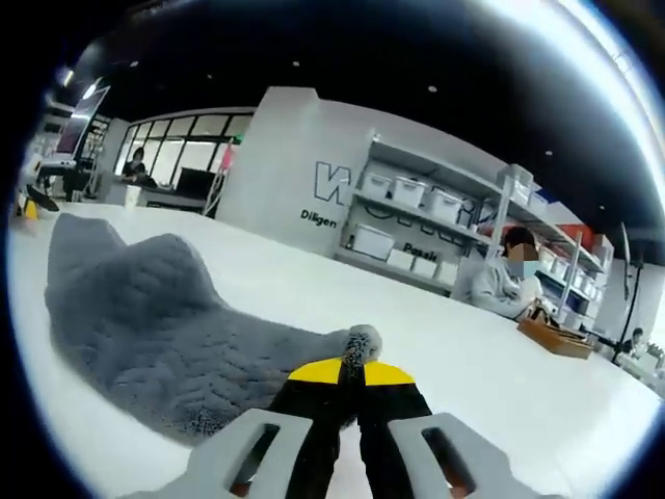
How far does the camera sit from the spot at pixel (401, 163) (metres)? Answer in a sentence. It's 2.26 m away.
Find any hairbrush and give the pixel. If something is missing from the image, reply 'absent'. absent
